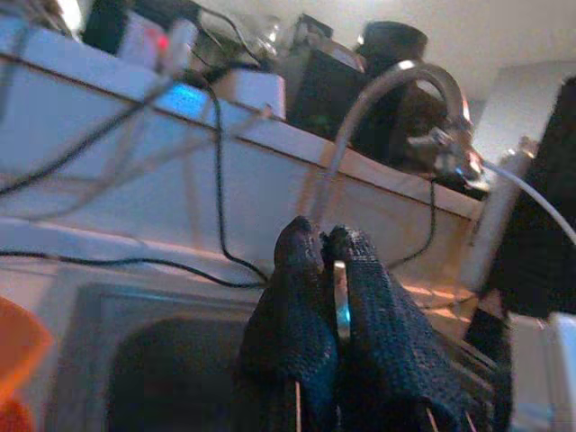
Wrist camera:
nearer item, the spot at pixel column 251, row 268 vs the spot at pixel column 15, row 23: the spot at pixel column 15, row 23
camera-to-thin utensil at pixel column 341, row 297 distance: 67 mm
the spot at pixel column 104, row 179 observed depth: 416 mm
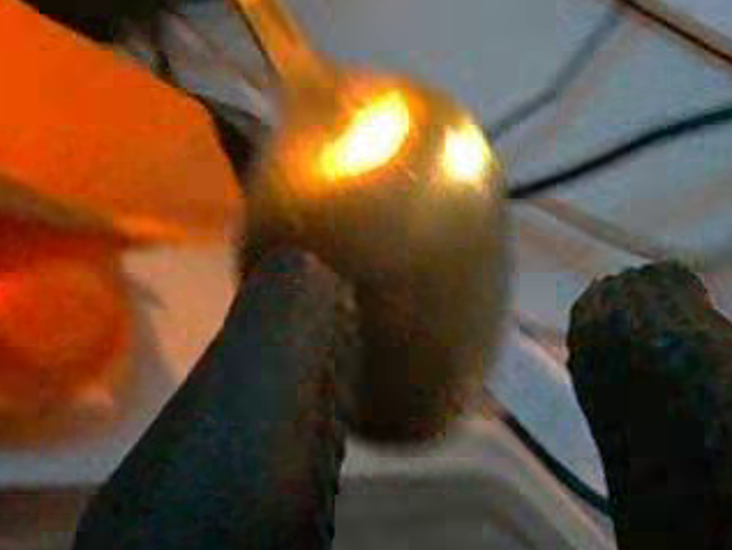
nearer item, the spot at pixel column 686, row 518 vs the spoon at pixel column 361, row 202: the spot at pixel column 686, row 518
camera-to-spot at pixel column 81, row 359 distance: 242 mm
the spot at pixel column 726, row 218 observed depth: 383 mm
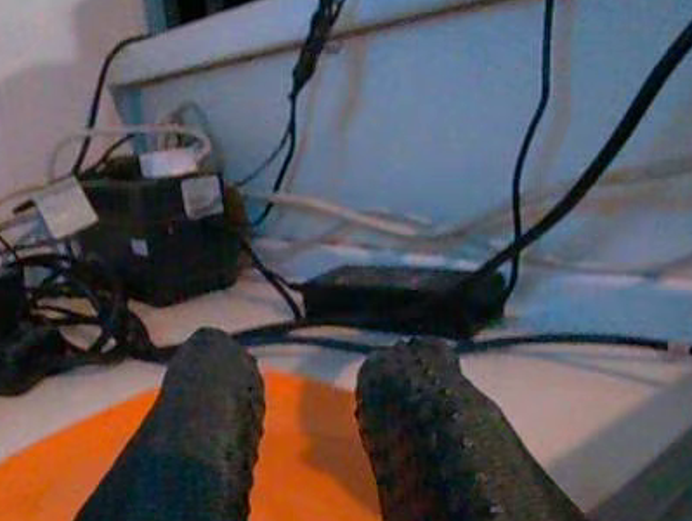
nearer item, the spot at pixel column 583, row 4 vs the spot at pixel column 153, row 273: the spot at pixel column 583, row 4
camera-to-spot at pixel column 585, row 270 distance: 417 mm
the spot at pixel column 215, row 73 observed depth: 635 mm
